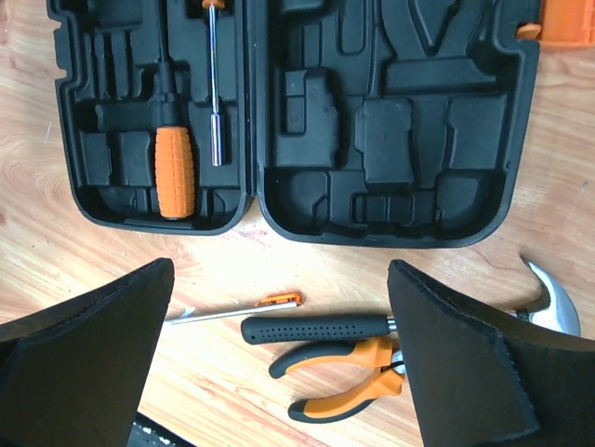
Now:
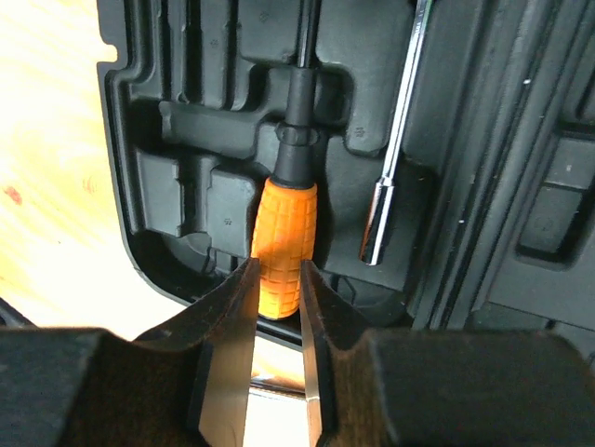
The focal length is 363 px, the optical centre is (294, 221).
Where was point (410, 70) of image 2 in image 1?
[212, 52]
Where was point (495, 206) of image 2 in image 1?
[260, 107]
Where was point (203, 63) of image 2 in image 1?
[115, 72]
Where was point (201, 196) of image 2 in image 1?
[122, 157]
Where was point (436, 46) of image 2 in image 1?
[221, 40]
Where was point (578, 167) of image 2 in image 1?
[296, 83]
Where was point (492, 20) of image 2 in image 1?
[237, 23]
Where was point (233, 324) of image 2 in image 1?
on the gripper
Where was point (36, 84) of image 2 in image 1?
[17, 117]
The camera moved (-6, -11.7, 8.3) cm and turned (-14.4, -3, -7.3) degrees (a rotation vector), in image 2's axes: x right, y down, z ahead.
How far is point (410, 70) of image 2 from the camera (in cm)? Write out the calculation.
Match in image 1: (212, 52)
Lens distortion: small
Without the rotation = (212, 52) rotated by (14.4, 3, 7.3) degrees = (251, -84)
Disparity in x = 251 - 410 = -159 px
Pixels from centre = 251 - 294 = -43 px
Depth = (focal length × move right - pixels from centre × move ahead) / disparity = (363 × (-6) - (-43) × 8.3) / (-159) = (-2178 - (-356.9)) / (-159) = -1821.1 / (-159) = 11.5 cm
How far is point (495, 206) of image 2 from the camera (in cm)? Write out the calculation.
Match in image 1: (260, 107)
Lens distortion: small
Without the rotation = (260, 107) rotated by (14.4, 3, 7.3) degrees = (299, -6)
Disparity in y = -6 - 206 = -212 px
Pixels from centre = -6 - 221 = -227 px
Depth = (focal length × move down - pixels from centre × move ahead) / disparity = (363 × (-11.7) - (-227) × 8.3) / (-212) = (-4247.1 - (-1884.1)) / (-212) = -2363 / (-212) = 11.1 cm
